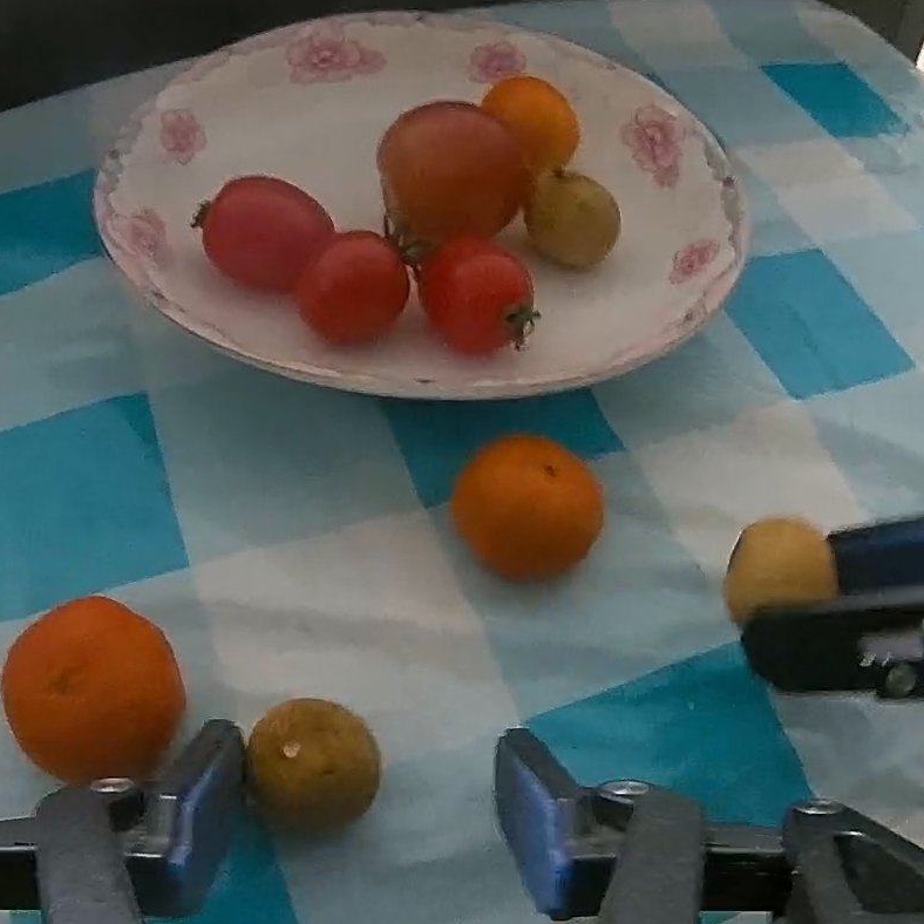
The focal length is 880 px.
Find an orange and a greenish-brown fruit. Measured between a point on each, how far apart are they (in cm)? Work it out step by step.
Orange: at (94, 687), depth ~ 14.8 cm
Greenish-brown fruit: at (313, 763), depth ~ 14.9 cm
Difference across the image ~ 4.1 cm
Depth difference = 14.9 - 14.8 = 0.1 cm
Total distance = sqrt(difference across the image**2 + depth difference**2) = sqrt(4.1**2 + 0.1**2) = 4.1 cm
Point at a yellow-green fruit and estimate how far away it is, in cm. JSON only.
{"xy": [571, 218], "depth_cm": 21.4}
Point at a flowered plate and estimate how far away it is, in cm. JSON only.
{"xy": [264, 72], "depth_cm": 25.6}
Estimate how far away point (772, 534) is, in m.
0.16
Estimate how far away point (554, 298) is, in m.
0.22
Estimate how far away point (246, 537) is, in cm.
19.4
